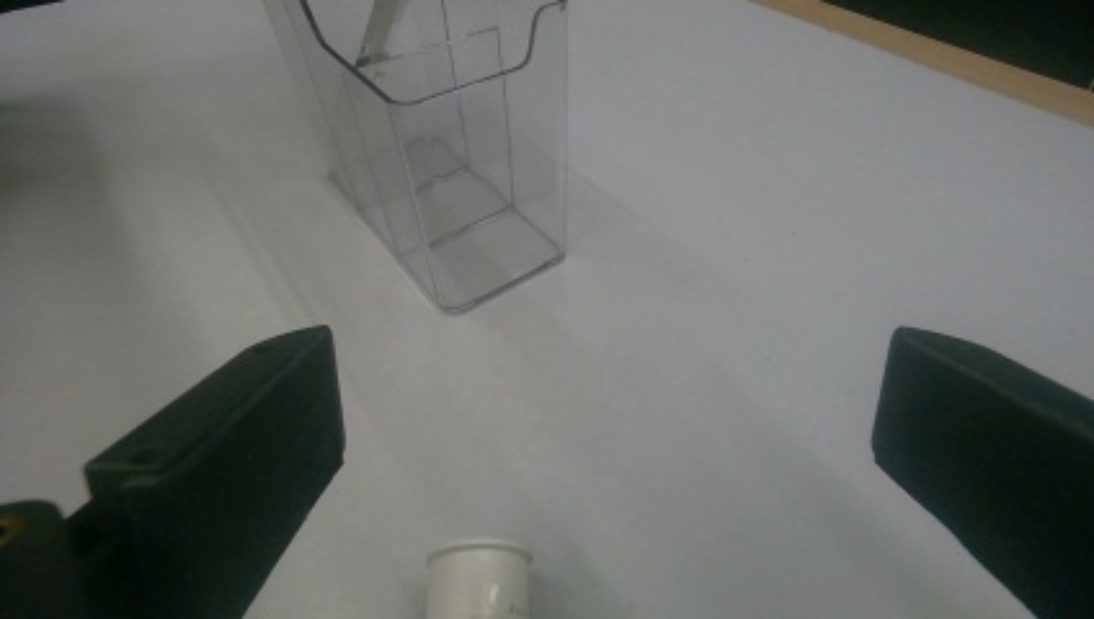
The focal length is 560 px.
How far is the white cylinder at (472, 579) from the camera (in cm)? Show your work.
True span ≈ 2.3 cm
Opposite edges: (429, 579), (527, 579)
Span in pixels = 527 - 429 = 98 px
Distance from the camera = focal length × true span / span in pixels = 560 × 2.3 / 98 = 13.1 cm
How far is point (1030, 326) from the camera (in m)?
0.209
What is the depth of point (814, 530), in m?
0.159
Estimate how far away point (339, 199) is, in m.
0.268
